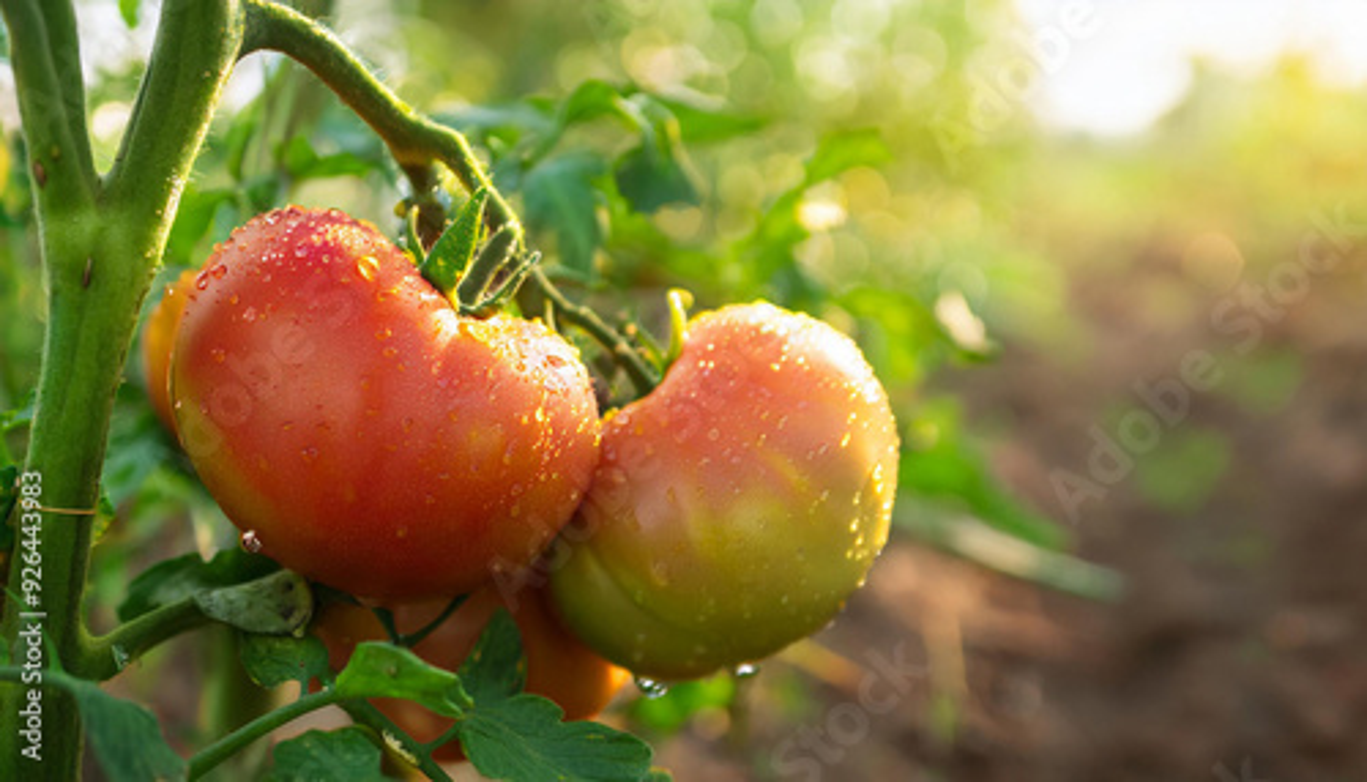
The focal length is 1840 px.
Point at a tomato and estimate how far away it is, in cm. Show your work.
Position in the image: (375, 411)
Edges: (195, 302), (561, 526)
Apparent span = √((561 - 195)² + (526 - 302)²) = 429 px
Physical span ≈ 7.6 cm
Distance from the camera = focal length · physical span / apparent span = 1840 · 7.6 / 429 = 32.6 cm
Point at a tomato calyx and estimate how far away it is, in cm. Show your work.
Position in the image: (474, 261)
Edges: (411, 214), (515, 291)
Apparent span = √((515 - 411)² + (291 - 214)²) = 129 px
Physical span ≈ 2.4 cm
Distance from the camera = focal length · physical span / apparent span = 1840 · 2.4 / 129 = 34.2 cm
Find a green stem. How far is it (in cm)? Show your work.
Position in the image: (602, 334)
Edges: (531, 272), (657, 384)
Apparent span = √((657 - 531)² + (384 - 272)²) = 169 px
Physical span ≈ 3.5 cm
Distance from the camera = focal length · physical span / apparent span = 1840 · 3.5 / 169 = 38.1 cm
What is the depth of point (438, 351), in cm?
32.7
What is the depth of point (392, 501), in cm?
32.6
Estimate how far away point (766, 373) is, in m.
0.371
